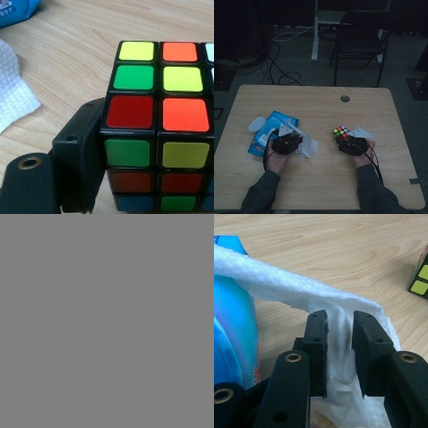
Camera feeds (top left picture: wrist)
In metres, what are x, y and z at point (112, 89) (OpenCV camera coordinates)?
(0.002, -0.006, 0.080)

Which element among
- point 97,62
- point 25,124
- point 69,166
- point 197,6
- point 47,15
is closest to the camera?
point 69,166

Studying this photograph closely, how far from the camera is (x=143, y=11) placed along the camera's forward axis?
0.239 metres

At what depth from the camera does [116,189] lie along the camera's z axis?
3.52 inches

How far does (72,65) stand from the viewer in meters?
0.199

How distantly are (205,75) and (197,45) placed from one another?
18 mm

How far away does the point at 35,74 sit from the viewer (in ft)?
0.646

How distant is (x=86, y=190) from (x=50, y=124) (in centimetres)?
9.9

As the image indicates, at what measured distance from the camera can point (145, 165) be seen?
7.6cm

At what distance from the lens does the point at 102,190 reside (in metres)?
0.128

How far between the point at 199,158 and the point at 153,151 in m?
0.014

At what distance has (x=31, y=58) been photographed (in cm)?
21.2

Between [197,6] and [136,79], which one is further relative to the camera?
[197,6]

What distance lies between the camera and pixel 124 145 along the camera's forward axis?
7.2cm

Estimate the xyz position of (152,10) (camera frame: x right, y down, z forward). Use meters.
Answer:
(0.045, -0.095, 0.238)

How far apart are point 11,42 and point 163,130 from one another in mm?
201

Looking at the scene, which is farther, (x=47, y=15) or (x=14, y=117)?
(x=47, y=15)

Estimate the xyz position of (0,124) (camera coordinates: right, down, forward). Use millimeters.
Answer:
(-65, 11, 168)

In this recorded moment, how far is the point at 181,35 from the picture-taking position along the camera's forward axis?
0.205 metres

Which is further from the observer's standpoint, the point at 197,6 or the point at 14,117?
the point at 197,6

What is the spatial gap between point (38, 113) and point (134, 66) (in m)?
0.100

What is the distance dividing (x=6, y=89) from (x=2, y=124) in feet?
0.095

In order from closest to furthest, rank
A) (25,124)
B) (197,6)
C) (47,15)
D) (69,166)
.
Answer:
(69,166) < (25,124) < (197,6) < (47,15)
